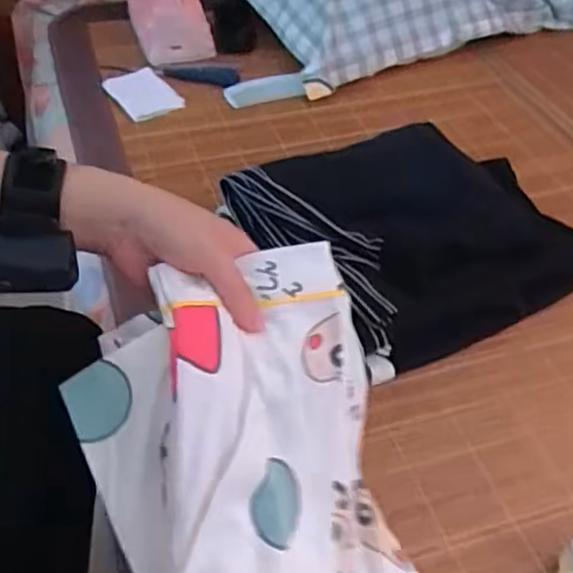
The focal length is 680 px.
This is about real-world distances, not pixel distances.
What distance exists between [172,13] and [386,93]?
11.57 inches

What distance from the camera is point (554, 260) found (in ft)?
2.070

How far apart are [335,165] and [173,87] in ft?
0.904

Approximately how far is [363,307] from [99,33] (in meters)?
0.590

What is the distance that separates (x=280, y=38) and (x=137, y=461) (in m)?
0.673

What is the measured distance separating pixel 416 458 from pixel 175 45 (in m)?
0.588

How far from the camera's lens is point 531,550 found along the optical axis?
1.685ft

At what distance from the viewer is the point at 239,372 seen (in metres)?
0.402

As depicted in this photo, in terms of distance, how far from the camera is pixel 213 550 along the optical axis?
384 millimetres

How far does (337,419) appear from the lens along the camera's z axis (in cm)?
46.3

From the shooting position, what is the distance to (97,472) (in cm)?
39.9

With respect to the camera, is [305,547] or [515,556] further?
[515,556]

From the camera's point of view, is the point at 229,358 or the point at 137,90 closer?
the point at 229,358

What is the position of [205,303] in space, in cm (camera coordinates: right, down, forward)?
(-4.9, 1.0, 40.8)

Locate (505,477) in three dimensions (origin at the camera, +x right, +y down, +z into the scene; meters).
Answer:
(0.162, 0.141, 0.548)

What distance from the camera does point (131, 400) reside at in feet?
1.299

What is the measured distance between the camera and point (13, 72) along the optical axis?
0.994 metres

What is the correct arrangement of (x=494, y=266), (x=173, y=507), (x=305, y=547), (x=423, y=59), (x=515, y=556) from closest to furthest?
(x=173, y=507)
(x=305, y=547)
(x=515, y=556)
(x=494, y=266)
(x=423, y=59)

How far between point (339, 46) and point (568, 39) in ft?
1.268

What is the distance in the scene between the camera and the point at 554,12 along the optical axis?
3.304 feet

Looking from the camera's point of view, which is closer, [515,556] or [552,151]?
[515,556]

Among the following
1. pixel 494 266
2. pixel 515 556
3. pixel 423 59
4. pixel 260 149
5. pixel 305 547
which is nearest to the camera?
pixel 305 547

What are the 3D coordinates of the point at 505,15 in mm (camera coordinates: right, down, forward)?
(315, -392, 982)
